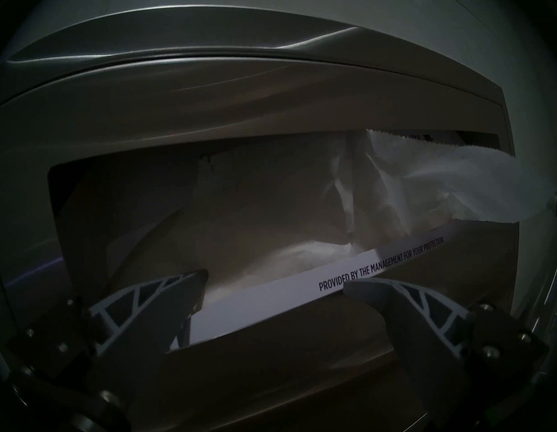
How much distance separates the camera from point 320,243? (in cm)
The depth is 11.9 cm.
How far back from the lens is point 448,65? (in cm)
About 13.2 cm.
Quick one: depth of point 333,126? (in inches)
Looks like 3.8 in.
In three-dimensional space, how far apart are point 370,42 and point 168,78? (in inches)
Around 4.1 in.
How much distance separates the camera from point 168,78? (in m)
Approximately 0.071 m.
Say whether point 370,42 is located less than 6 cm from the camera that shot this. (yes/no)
No.
